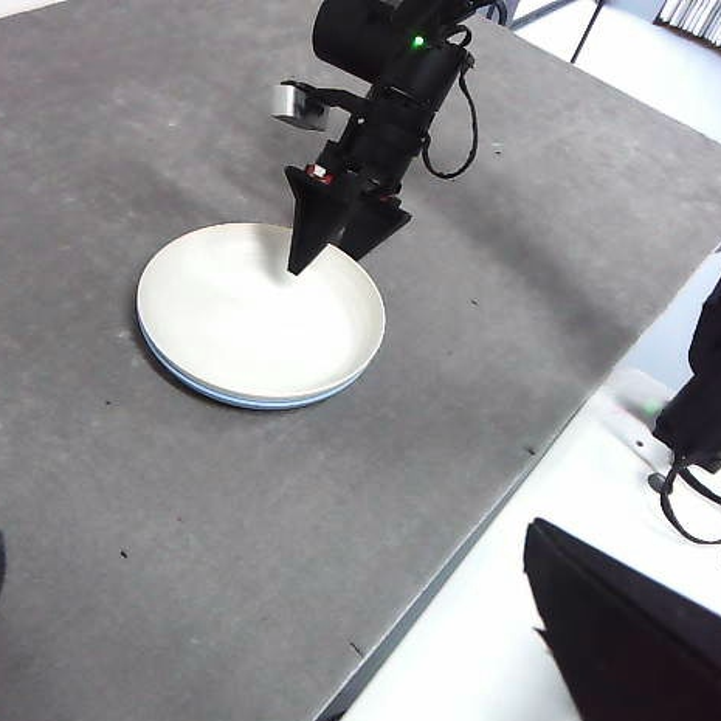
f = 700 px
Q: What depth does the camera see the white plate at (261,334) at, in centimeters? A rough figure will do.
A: Approximately 58 centimeters.
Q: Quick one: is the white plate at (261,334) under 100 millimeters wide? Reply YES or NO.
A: NO.
